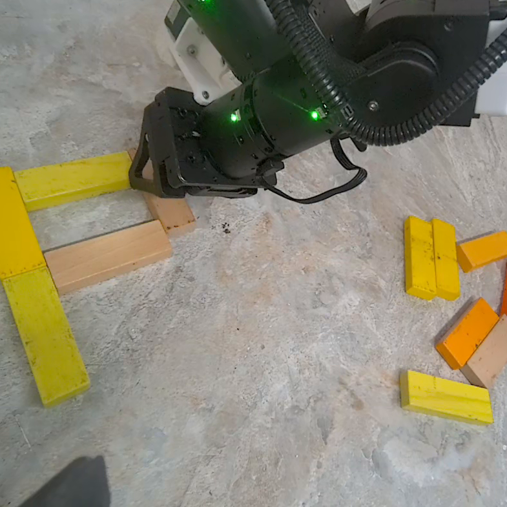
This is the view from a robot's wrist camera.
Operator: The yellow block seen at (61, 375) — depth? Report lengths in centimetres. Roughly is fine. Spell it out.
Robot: twenty-eight centimetres
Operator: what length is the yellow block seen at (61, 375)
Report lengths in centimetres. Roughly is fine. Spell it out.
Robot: nine centimetres
